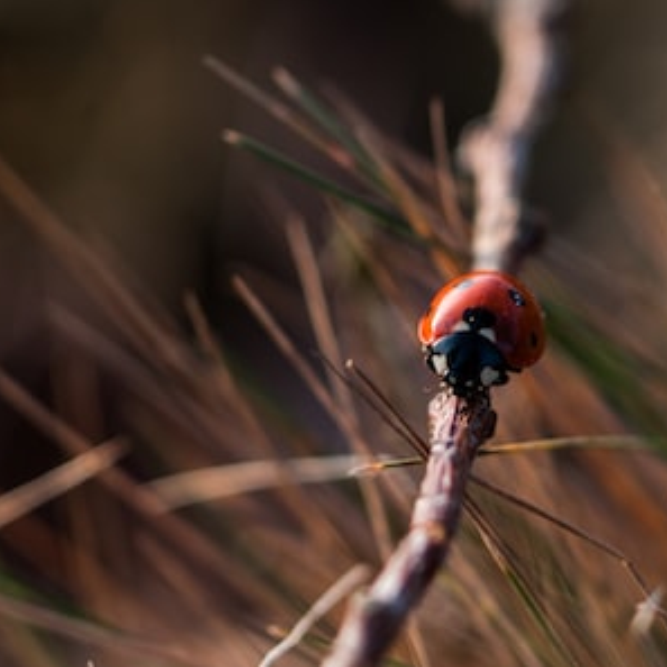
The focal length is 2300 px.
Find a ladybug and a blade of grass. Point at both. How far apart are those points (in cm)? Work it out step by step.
Ladybug: pixel (481, 331), depth: about 10.3 cm
Blade of grass: pixel (320, 180), depth: about 10.9 cm
Difference across the image: about 1.1 cm
Depth difference = 10.9 - 10.3 = 0.6 cm
Distance = sqrt(difference across the image^2 + depth difference^2) = sqrt(1.1^2 + 0.6^2) = 1.3 cm
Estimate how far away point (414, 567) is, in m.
0.08
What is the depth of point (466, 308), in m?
0.10
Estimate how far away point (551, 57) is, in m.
0.15
